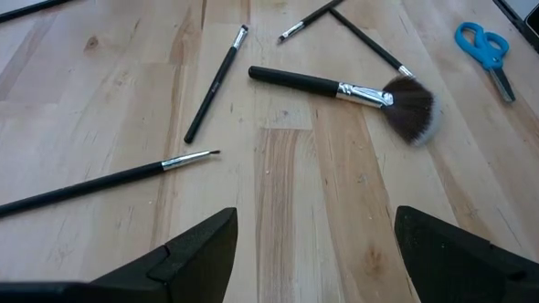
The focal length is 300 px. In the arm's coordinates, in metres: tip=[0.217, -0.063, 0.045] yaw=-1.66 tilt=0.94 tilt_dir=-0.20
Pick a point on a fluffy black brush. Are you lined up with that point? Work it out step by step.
Fluffy black brush: pixel (406, 101)
Spot straight below the gripper: (293, 263)
Gap right in the image ≈ 0.087 m
Gap up in the image ≈ 0.123 m
Image right, in the arm's axes = (cos(yaw), sin(yaw)) = (cos(-1.66), sin(-1.66)) = (-0.089, -0.996)
Image up, in the arm's axes = (-sin(yaw), cos(yaw)) = (0.996, -0.089)
Move = gap right · image right + gap up · image up = 0.087 · (-0.089, -0.996) + 0.123 · (0.996, -0.089) = (0.115, -0.098) m
New position = tip + move = (0.217, -0.063) + (0.115, -0.098) = (0.332, -0.161) m
Length of the move = √(0.115² + (-0.098)²) = 0.151 m
Lined up (within 0.02 m)? 0.151 ≥ 0.02, so no
